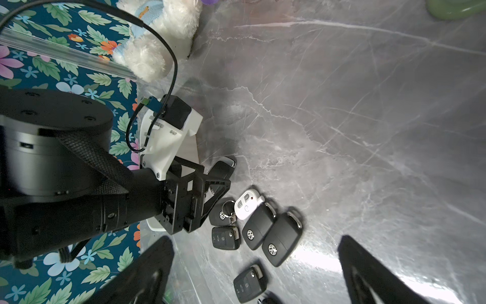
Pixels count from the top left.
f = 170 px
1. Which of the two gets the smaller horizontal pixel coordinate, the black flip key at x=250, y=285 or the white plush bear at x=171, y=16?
The white plush bear
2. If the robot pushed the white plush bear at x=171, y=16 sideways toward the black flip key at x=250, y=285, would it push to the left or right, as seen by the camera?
Right
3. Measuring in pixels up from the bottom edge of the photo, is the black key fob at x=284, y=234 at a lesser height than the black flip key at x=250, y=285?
No
